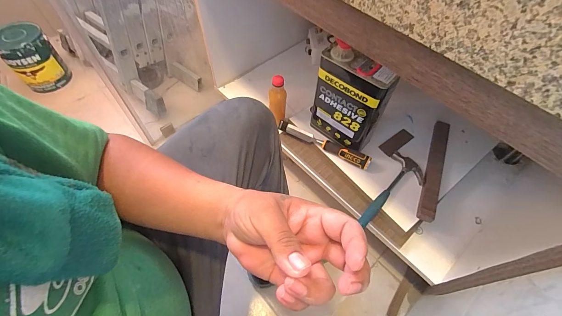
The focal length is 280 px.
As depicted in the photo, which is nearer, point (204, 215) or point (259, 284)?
point (204, 215)

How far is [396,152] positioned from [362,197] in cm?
15.8

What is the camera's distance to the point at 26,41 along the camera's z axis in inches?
40.66

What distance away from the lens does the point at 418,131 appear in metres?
0.81

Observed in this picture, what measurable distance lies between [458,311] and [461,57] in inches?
18.24

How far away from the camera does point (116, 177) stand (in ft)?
1.05

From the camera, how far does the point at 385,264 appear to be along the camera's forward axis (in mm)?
790

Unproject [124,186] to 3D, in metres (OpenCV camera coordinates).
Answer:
(-0.180, 0.033, 0.318)

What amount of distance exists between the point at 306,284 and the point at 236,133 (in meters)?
0.30

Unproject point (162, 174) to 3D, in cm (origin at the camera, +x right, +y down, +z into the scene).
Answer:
(-13.7, 1.9, 32.0)

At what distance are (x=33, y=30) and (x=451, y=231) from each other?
1592mm

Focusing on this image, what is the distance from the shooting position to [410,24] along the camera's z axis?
30.6cm

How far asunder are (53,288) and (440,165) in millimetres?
790

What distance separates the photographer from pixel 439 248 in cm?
67.7

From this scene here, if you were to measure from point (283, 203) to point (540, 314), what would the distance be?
34.9cm

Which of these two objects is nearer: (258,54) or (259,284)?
(259,284)

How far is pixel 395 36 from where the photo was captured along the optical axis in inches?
14.19

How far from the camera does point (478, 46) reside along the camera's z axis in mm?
269

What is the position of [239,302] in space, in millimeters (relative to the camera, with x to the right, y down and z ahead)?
(-113, 400, 764)

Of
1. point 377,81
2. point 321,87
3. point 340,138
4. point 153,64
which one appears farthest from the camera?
point 153,64

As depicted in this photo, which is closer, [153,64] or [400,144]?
[400,144]

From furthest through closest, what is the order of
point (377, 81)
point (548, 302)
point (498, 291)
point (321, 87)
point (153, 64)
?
1. point (153, 64)
2. point (321, 87)
3. point (377, 81)
4. point (498, 291)
5. point (548, 302)

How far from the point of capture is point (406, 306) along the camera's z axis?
28.94 inches
